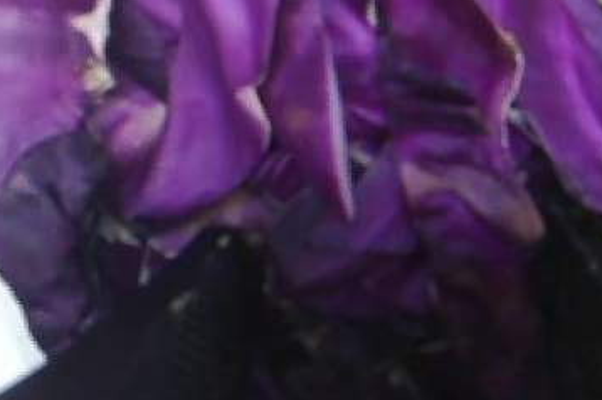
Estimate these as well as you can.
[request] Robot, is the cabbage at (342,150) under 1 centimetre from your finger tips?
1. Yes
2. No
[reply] 2
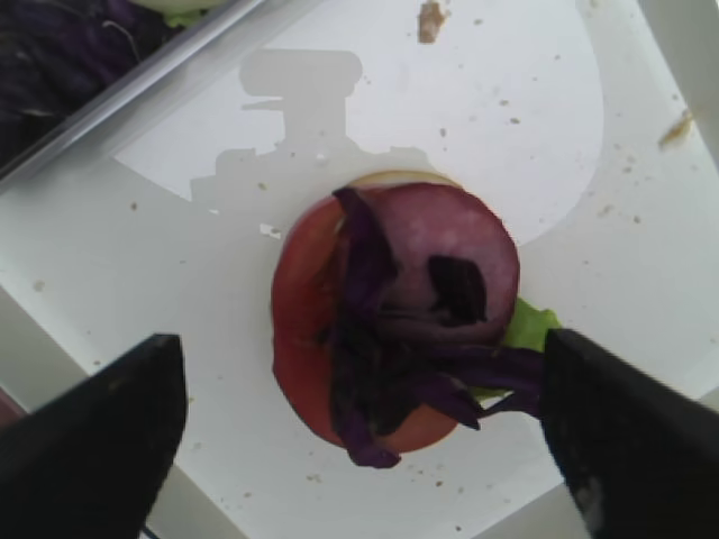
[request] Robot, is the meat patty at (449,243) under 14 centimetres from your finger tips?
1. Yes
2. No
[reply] 1
